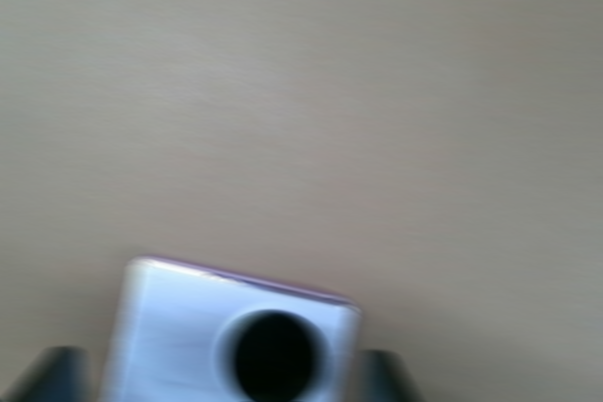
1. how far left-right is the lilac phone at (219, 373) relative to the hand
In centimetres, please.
0.2 cm to the left or so.
